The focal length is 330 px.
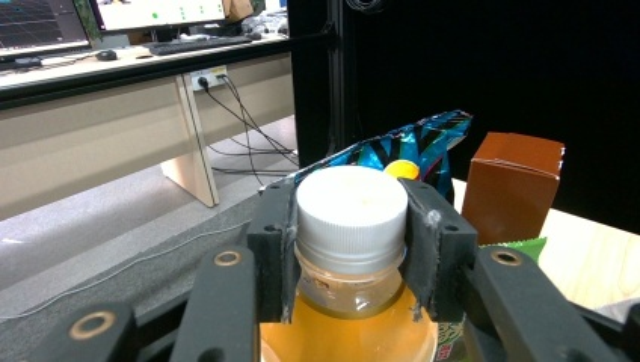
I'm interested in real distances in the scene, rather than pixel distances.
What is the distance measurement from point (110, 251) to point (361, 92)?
4.149 ft

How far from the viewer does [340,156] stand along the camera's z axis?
229 mm

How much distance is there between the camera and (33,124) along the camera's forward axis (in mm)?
1044

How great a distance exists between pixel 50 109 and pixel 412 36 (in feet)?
4.01

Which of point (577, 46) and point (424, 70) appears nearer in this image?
point (577, 46)

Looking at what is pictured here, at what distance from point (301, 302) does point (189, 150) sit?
150.9 cm

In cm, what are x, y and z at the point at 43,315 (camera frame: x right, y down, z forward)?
(-96.8, 46.9, 113.9)

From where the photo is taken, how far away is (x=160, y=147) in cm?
136.5

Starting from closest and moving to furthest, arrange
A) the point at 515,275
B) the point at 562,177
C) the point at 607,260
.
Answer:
the point at 515,275 → the point at 607,260 → the point at 562,177

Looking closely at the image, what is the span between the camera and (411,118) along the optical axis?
1.24m

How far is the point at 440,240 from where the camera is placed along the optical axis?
71mm

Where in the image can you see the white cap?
[350,207]

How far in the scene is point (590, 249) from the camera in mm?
401

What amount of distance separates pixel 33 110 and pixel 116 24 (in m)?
0.55

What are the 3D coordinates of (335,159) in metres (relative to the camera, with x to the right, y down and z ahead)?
(0.011, -0.016, 0.227)

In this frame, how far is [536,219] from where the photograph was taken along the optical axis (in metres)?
0.21

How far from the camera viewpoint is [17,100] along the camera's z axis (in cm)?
65.1

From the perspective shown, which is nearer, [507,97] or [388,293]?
[388,293]
